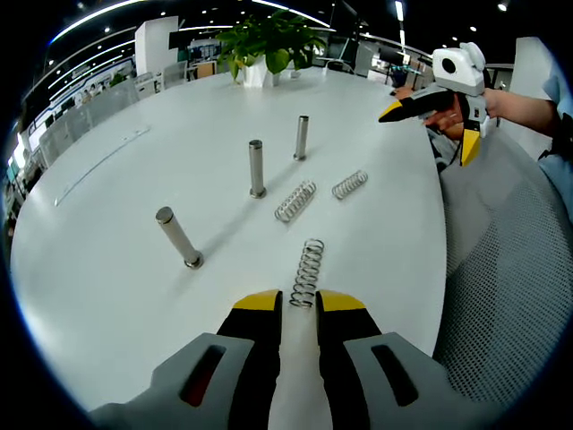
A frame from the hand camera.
Operator: Judge whether point 278,218 lies more than 20 inches away from the camera. Yes or no?
Robot: no
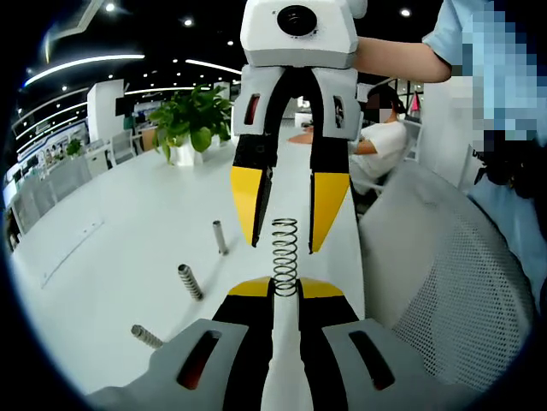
Operator: Judge whether point 204,131 lies more than 10 inches away from the camera. Yes or no?
Robot: yes
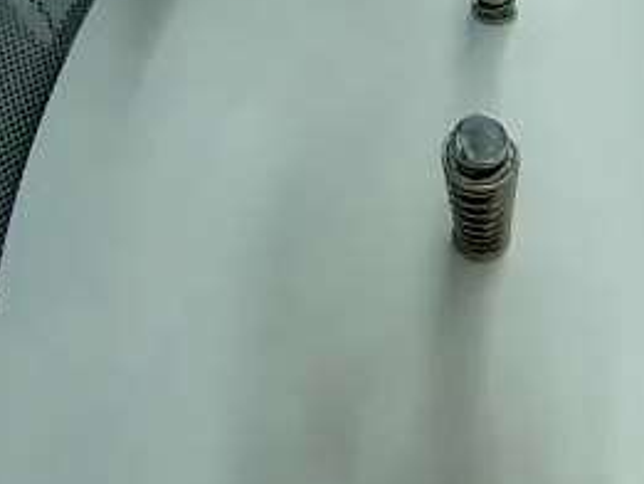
Operator: Judge whether point 625,297 lies more than 3.1 inches away from the camera. Yes or no?
Robot: yes
